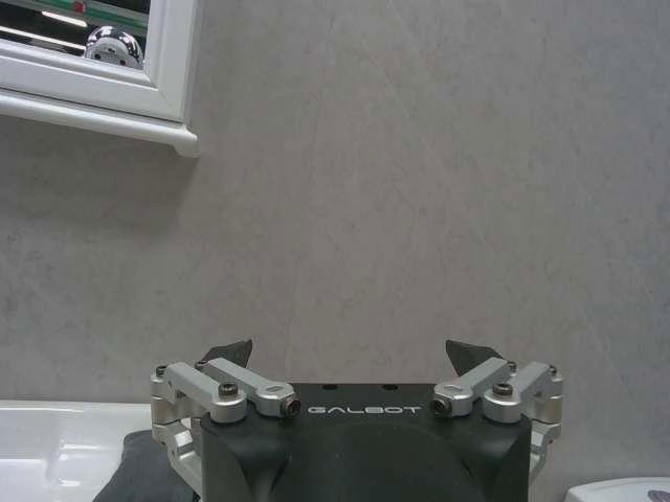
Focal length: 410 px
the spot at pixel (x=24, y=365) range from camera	53.7 cm
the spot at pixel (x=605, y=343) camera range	78.7 cm
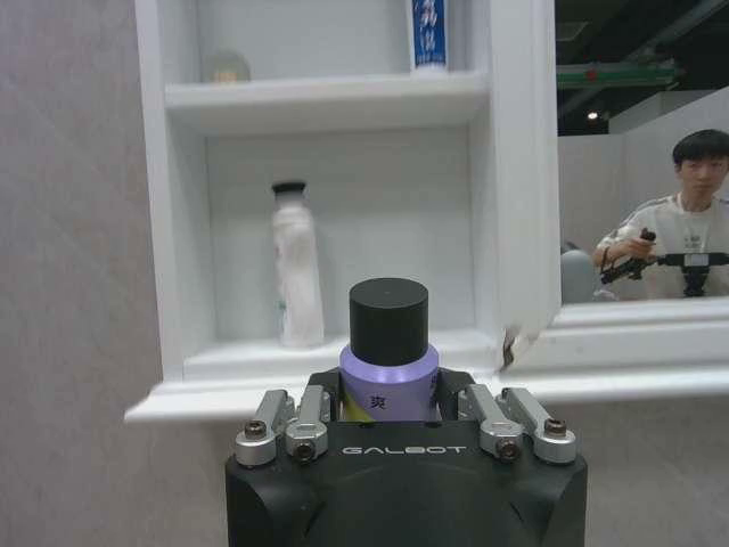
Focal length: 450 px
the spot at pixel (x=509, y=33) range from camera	33.9 cm
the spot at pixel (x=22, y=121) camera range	44.3 cm
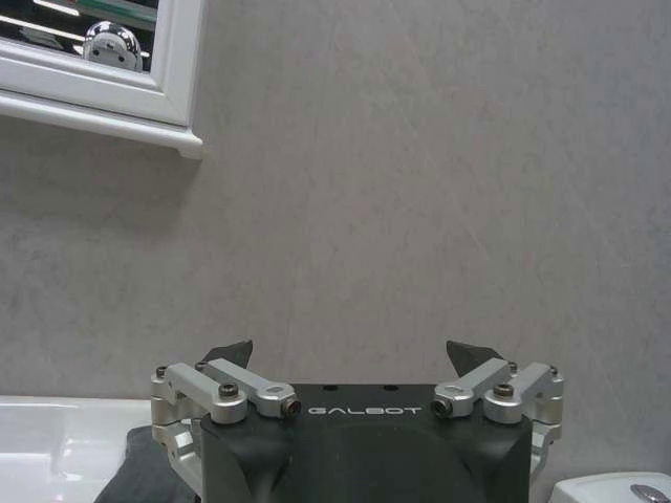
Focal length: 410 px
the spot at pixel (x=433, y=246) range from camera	69.6 cm
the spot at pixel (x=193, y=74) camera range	47.0 cm
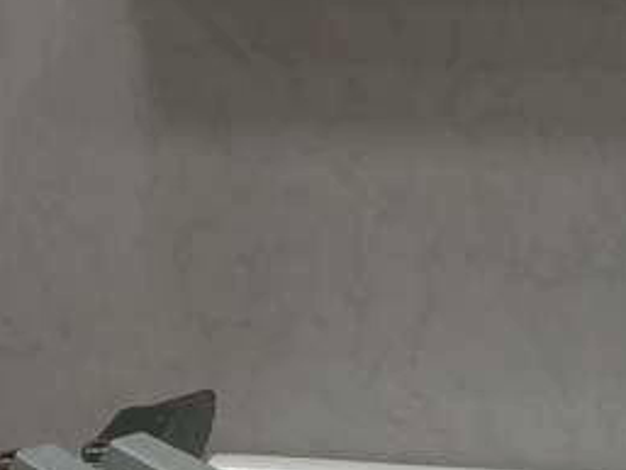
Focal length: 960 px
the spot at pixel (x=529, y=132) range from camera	65.3 cm
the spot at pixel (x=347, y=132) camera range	66.8 cm
